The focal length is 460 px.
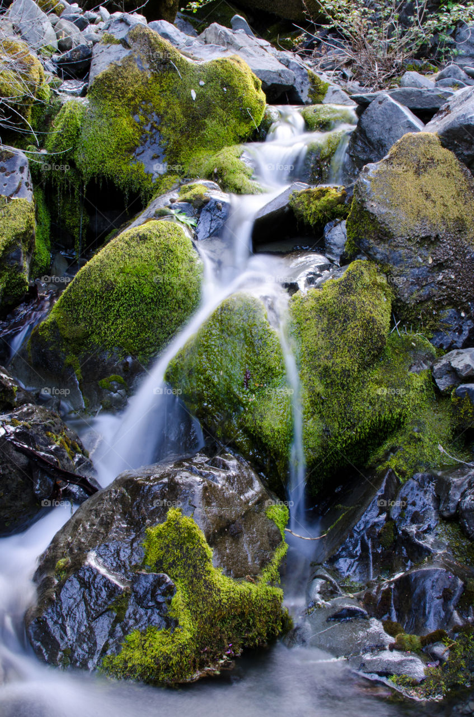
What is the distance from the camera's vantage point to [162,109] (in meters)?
7.43

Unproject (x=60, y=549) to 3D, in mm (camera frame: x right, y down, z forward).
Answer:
(-1264, 1367, 3279)

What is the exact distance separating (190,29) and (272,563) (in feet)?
49.4

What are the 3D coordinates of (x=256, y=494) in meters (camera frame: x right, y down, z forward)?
(0.15, 1.09, 3.68)

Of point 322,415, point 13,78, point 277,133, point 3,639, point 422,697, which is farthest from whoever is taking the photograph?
point 277,133

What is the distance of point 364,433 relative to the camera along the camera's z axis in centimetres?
398

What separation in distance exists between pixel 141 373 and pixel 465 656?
3.78 m

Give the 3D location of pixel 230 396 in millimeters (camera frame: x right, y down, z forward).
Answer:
(-61, 348, 4152)

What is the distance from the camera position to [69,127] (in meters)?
7.09

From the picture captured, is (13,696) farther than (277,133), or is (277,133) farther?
(277,133)

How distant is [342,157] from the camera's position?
743 cm

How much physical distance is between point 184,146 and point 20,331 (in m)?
3.97

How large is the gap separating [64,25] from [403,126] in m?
7.16

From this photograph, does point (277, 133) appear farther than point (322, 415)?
Yes

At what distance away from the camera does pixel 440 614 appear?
285 centimetres

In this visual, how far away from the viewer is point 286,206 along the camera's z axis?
5918mm

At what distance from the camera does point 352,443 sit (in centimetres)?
400

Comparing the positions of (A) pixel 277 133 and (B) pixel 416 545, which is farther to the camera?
(A) pixel 277 133

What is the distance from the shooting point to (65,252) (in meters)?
7.62

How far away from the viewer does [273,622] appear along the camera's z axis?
3.12 m

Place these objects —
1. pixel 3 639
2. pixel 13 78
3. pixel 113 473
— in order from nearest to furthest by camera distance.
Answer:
pixel 3 639 < pixel 113 473 < pixel 13 78

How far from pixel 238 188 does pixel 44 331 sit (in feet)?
11.3

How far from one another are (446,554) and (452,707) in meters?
0.96
